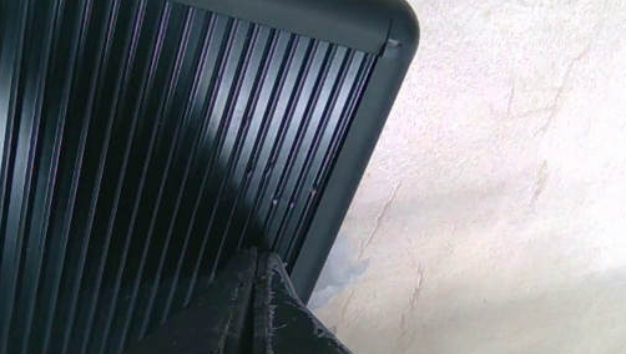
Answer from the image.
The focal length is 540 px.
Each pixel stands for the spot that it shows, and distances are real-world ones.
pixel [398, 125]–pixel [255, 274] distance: 118 mm
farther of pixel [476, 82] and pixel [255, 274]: Pixel [476, 82]
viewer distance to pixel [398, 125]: 226 mm
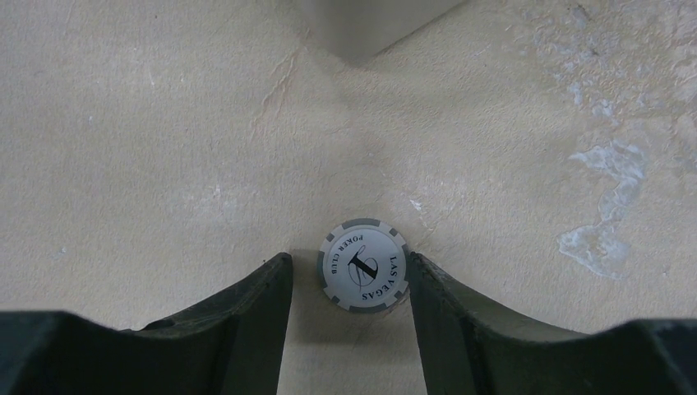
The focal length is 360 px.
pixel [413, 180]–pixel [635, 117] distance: 99 mm
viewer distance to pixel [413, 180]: 152 mm
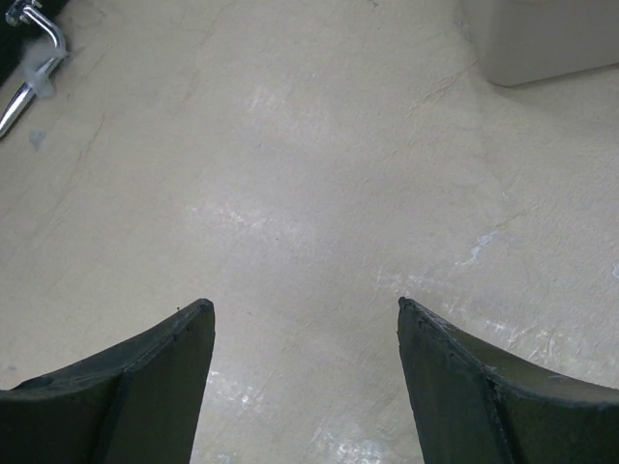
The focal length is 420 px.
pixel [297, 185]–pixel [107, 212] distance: 141 mm
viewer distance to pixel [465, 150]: 246 mm
